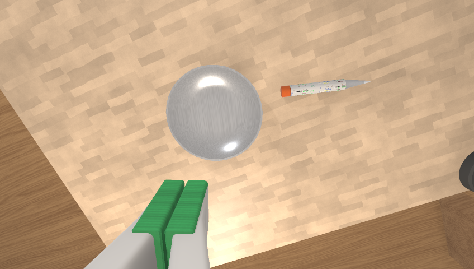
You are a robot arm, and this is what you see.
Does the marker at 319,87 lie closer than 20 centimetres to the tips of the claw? No
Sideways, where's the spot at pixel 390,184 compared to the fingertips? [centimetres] The side offset from the fingertips to the spot at pixel 390,184 works out to 30.4 centimetres right.
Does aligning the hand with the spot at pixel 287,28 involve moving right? Yes
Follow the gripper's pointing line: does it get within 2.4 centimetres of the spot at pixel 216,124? No
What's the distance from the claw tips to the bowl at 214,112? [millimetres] The bowl at 214,112 is located 274 millimetres from the end effector's fingertips.
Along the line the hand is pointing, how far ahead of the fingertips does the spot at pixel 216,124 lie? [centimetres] Measured along the approach axis, the fingertips are short of the spot at pixel 216,124 by 27.2 centimetres.
